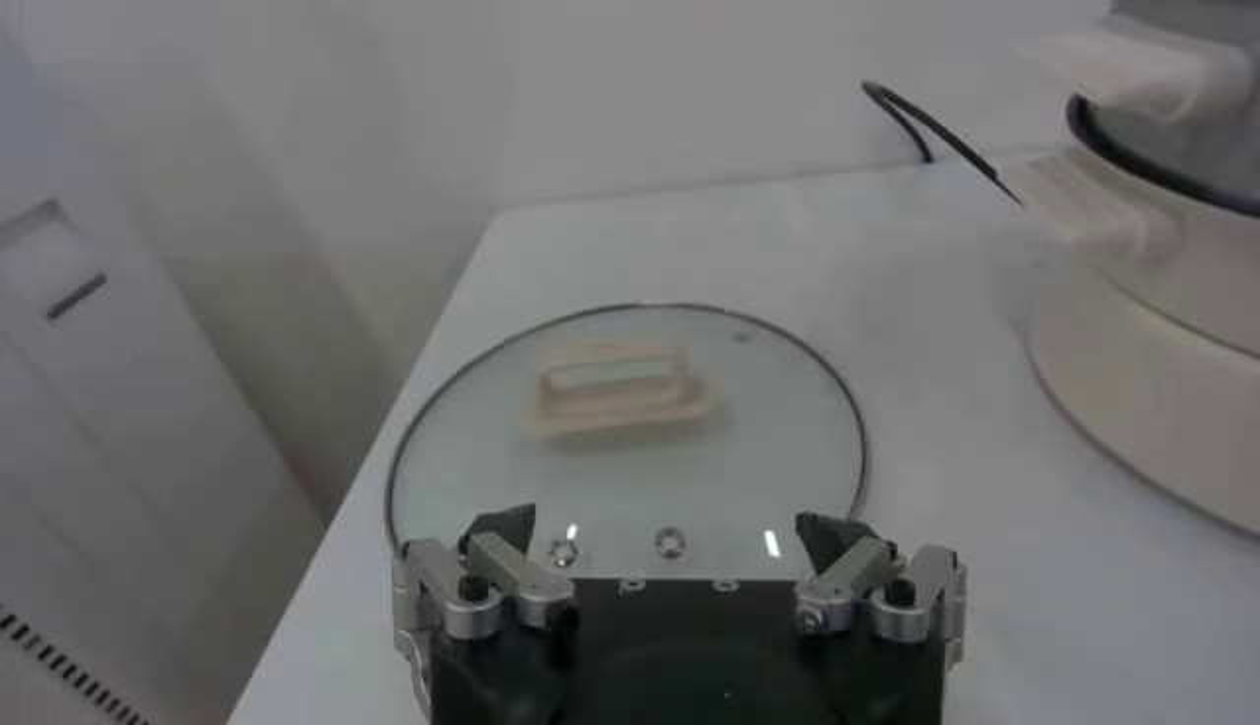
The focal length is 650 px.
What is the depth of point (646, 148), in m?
0.658
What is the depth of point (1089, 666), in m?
0.261
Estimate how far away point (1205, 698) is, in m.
0.247
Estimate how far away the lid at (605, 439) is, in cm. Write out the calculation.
True size ≈ 28.1 cm
Edges: (405, 436), (864, 443)
Size in the image = sqrt((864 - 405)^2 + (443 - 436)^2) = 459 px
Depth = focal length * true size / size in the image = 650 * 28.1 / 459 = 39.8 cm
